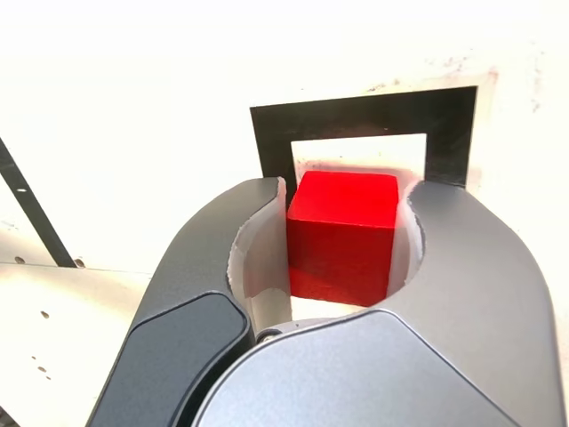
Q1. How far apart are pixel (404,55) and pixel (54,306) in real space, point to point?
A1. The distance separating pixel (404,55) and pixel (54,306) is roughly 341 millimetres.

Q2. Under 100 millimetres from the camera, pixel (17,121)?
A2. no

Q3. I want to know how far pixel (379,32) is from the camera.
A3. The picture puts pixel (379,32) at a depth of 135 millimetres.

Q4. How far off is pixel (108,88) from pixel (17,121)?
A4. Measured point to point, pixel (17,121) and pixel (108,88) are 76 millimetres apart.

